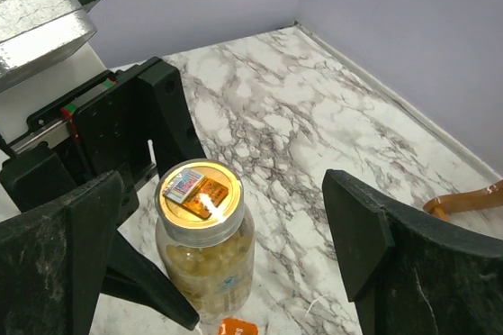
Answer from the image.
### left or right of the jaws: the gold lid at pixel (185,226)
Compared with the jaws, the gold lid at pixel (185,226) is off to the left.

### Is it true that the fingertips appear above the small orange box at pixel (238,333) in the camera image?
Yes.

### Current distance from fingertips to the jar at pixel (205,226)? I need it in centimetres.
The gap between the jaw tips and the jar at pixel (205,226) is about 2.1 cm.

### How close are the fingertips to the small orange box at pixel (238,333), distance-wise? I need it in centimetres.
Right now, the small orange box at pixel (238,333) is 28.4 cm from the gripper tips.

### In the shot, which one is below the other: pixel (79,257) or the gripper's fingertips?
In the shot, pixel (79,257) is below the gripper's fingertips.

